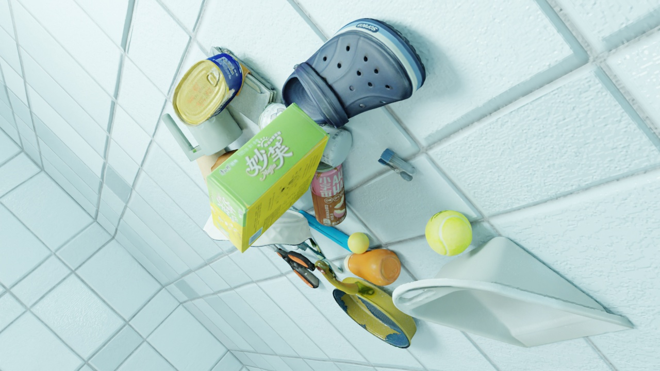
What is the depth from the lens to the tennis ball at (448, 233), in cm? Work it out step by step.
Edges: (424, 233), (472, 233)
Real size across the view ≈ 6.8 cm
Size in pixels = 472 - 424 = 48 px
Focal length ≈ 470 px
Distance = focal length · real size / size in pixels = 470 · 6.8 / 48 = 66.6 cm
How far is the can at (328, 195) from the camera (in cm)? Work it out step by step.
Edges: (325, 170), (331, 226)
Real size across the view ≈ 9.5 cm
Size in pixels = √((331 - 325)² + (226 - 170)²) = 56 px
Distance = focal length · real size / size in pixels = 470 · 9.5 / 56 = 79.7 cm
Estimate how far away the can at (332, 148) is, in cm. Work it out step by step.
Edges: (259, 117), (349, 154)
Real size across the view ≈ 15.0 cm
Size in pixels = √((349 - 259)² + (154 - 117)²) = 97 px
Distance = focal length · real size / size in pixels = 470 · 15.0 / 97 = 72.7 cm
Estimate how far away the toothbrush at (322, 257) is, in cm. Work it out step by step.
Edges: (299, 244), (343, 271)
Real size across the view ≈ 10.8 cm
Size in pixels = √((343 - 299)² + (271 - 244)²) = 52 px
Distance = focal length · real size / size in pixels = 470 · 10.8 / 52 = 97.6 cm
